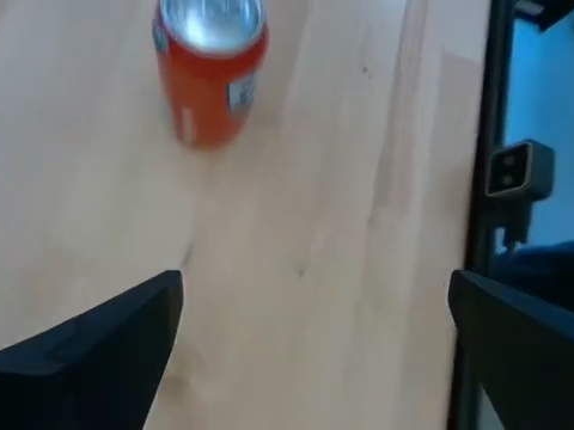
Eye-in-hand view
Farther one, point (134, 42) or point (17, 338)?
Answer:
point (134, 42)
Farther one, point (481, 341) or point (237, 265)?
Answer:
point (237, 265)
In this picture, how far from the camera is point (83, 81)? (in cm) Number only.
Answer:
30.0
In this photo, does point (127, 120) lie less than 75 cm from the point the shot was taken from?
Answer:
Yes.
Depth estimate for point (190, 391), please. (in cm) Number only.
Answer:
27.2
